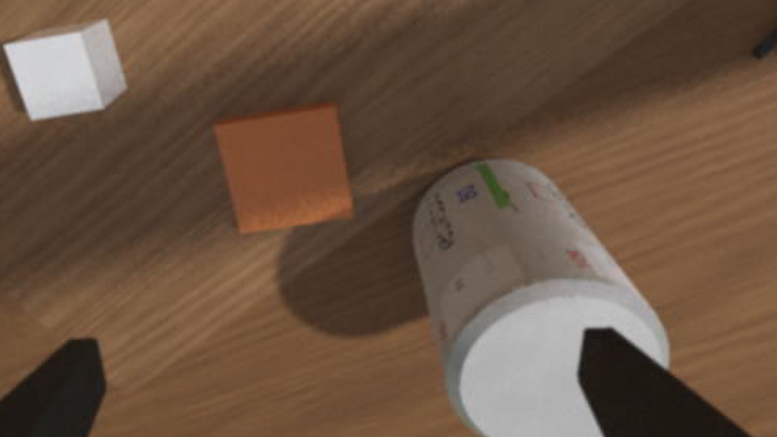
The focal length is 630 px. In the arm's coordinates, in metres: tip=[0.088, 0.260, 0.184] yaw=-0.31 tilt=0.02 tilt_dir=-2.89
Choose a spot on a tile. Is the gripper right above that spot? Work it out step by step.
Tile: pixel (285, 167)
Spot straight below the gripper: (337, 96)
Error right in the picture ≈ -0.025 m
Error up in the picture ≈ -0.031 m
Picture right, in the arm's axes = (cos(yaw), sin(yaw)) = (cos(-0.31), sin(-0.31)) = (0.952, -0.305)
Picture up, in the arm's axes = (-sin(yaw), cos(yaw)) = (0.305, 0.952)
Move = error right × picture right + error up × picture up = -0.025 × (0.952, -0.305) + (-0.031) × (0.305, 0.952) = (-0.033, -0.022) m
New position = tip + move = (0.088, 0.260) + (-0.033, -0.022) = (0.055, 0.238) m
Distance to move = √((-0.033)² + (-0.022)²) = 0.040 m
Lined up (within 0.02 m)? 0.040 ≥ 0.02, so no
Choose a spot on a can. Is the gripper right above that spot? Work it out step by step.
Can: pixel (520, 304)
Spot straight below the gripper: (337, 96)
Error right in the picture ≈ 0.056 m
Error up in the picture ≈ -0.039 m
Picture right, in the arm's axes = (cos(yaw), sin(yaw)) = (cos(-0.31), sin(-0.31)) = (0.952, -0.305)
Picture up, in the arm's axes = (-sin(yaw), cos(yaw)) = (0.305, 0.952)
Move = error right × picture right + error up × picture up = 0.056 × (0.952, -0.305) + (-0.039) × (0.305, 0.952) = (0.041, -0.054) m
New position = tip + move = (0.088, 0.260) + (0.041, -0.054) = (0.129, 0.206) m
Distance to move = √(0.041² + (-0.054)²) = 0.068 m
Lined up (within 0.02 m)? 0.068 ≥ 0.02, so no
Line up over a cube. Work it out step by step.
Cube: pixel (67, 69)
Spot straight below the gripper: (337, 96)
Error right in the picture ≈ -0.107 m
Error up in the picture ≈ 0.023 m
Picture right, in the arm's axes = (cos(yaw), sin(yaw)) = (cos(-0.31), sin(-0.31)) = (0.952, -0.305)
Picture up, in the arm's axes = (-sin(yaw), cos(yaw)) = (0.305, 0.952)
Move = error right × picture right + error up × picture up = -0.107 × (0.952, -0.305) + 0.023 × (0.305, 0.952) = (-0.095, 0.055) m
New position = tip + move = (0.088, 0.260) + (-0.095, 0.055) = (-0.007, 0.315) m
Distance to move = √((-0.095)² + 0.055²) = 0.110 m
Already lined up (within 0.02 m)? 0.110 ≥ 0.02, so no
